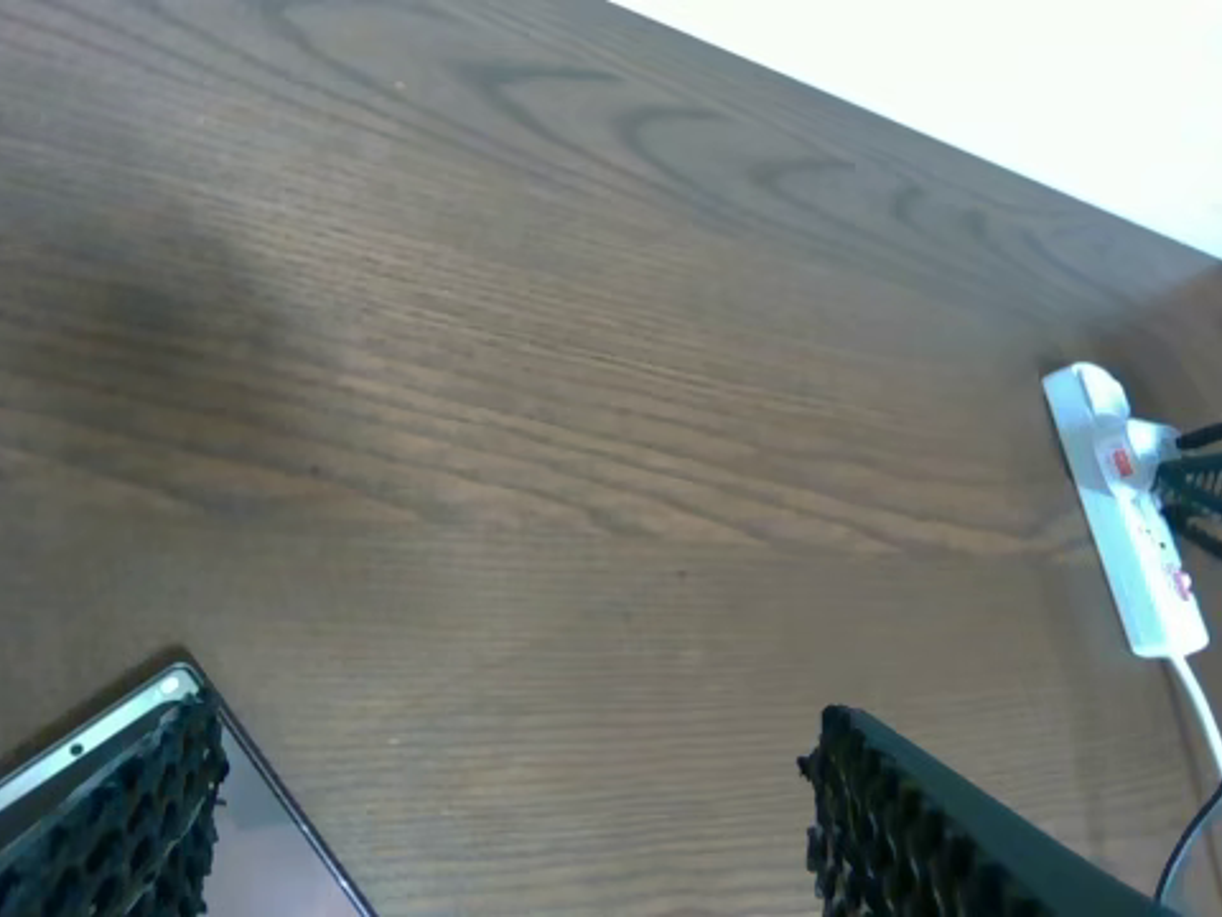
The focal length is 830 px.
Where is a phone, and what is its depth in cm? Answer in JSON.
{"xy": [278, 877], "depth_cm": 26.5}
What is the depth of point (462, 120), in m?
0.422
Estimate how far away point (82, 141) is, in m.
0.322
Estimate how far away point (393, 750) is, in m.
0.296
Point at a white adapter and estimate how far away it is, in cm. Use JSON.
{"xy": [1116, 447], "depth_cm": 54.6}
